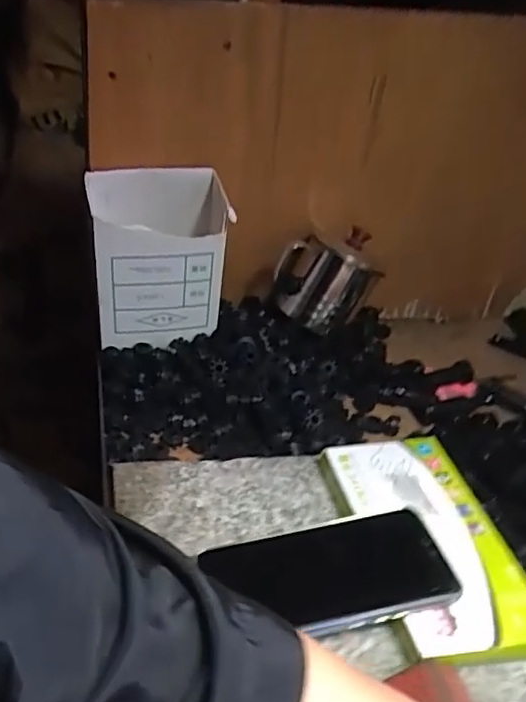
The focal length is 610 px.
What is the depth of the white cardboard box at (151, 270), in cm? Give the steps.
Edge pixels: (160, 168), (160, 347)
Actual size ≈ 16.8 cm
Size in pixels = 347 - 168 = 179 px
Distance = focal length · actual size / size in pixels = 610 · 16.8 / 179 = 57.3 cm
